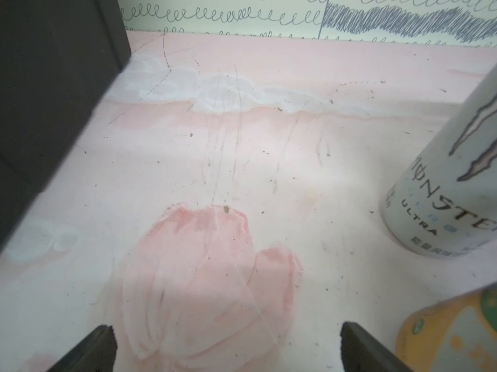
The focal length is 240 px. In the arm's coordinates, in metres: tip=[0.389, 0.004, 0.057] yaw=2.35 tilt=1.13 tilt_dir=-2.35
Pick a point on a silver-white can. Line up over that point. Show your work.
Silver-white can: pixel (487, 177)
Where the gripper would land: (229, 353)
Gap right in the image ≈ 0.117 m
Gap up in the image ≈ 0.053 m
Image right, in the arm's axes = (cos(yaw), sin(yaw)) = (cos(2.35), sin(2.35)) = (-0.703, 0.711)
Image up, in the arm's axes = (-sin(yaw), cos(yaw)) = (-0.711, -0.703)
Move = gap right · image right + gap up · image up = 0.117 · (-0.703, 0.711) + 0.053 · (-0.711, -0.703) = (-0.120, 0.046) m
New position = tip + move = (0.389, 0.004) + (-0.120, 0.046) = (0.269, 0.050) m
Distance to move = √((-0.120)² + 0.046²) = 0.129 m
Lined up before the move (within 0.02 m)? 0.129 ≥ 0.02, so no
